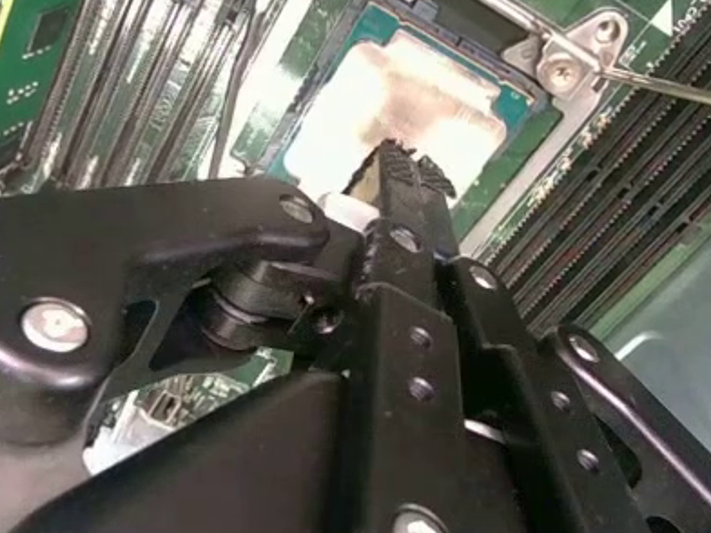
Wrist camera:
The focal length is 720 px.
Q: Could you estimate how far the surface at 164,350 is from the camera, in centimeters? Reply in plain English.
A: The estimated depth of the surface at 164,350 from the camera is 10.3 centimeters.
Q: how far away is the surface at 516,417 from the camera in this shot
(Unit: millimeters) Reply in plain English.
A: Relative to the camera, the surface at 516,417 sits at a depth of 93 millimeters.
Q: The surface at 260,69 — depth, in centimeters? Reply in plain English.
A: The distance from the camera to the surface at 260,69 is 16.6 centimeters.
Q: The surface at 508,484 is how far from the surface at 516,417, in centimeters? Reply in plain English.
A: distance from the surface at 516,417 to the surface at 508,484 is roughly 1.0 centimeters
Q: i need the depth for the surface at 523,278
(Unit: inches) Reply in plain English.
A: Measured from the camera, the surface at 523,278 is 7.9 inches away.
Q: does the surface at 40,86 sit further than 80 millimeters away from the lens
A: Yes
